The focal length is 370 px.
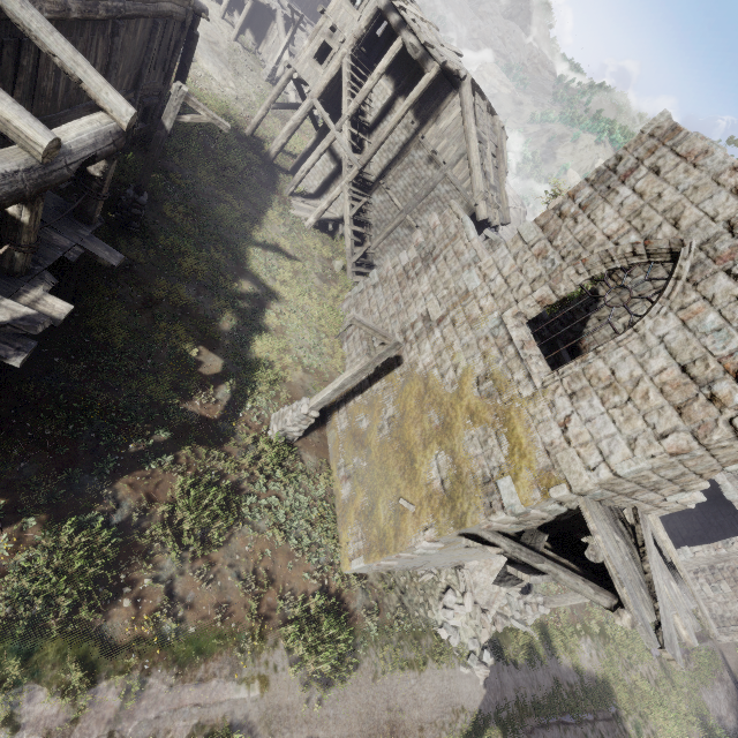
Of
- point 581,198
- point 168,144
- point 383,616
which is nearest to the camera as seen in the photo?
point 581,198

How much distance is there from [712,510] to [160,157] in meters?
35.0

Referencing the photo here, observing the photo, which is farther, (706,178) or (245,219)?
(245,219)

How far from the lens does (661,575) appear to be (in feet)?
24.0

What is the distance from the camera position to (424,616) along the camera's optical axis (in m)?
10.9

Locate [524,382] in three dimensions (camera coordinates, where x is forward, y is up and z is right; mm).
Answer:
(7781, -280, 3271)

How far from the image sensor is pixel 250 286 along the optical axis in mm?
14711

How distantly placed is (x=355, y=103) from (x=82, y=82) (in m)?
14.8

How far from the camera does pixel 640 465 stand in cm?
584

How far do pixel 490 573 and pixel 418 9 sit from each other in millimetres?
24082

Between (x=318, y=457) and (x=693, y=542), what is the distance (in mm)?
25170

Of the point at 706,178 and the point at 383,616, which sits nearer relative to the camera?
the point at 706,178

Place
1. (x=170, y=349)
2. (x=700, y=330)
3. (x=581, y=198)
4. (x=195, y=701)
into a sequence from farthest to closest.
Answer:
(x=170, y=349) > (x=581, y=198) > (x=195, y=701) > (x=700, y=330)

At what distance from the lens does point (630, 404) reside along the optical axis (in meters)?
6.22

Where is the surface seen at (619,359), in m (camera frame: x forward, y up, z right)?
(6.56, 0.17, 4.46)

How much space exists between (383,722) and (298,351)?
1098 centimetres

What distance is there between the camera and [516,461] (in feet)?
24.1

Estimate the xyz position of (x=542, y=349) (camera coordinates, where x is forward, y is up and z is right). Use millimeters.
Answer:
(12531, 646, 5894)

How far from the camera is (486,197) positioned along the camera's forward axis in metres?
18.0

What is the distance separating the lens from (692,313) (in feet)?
19.6

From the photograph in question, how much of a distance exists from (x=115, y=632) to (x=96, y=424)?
427 cm

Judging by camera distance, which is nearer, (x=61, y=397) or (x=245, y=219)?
(x=61, y=397)

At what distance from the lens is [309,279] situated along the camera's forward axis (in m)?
18.1
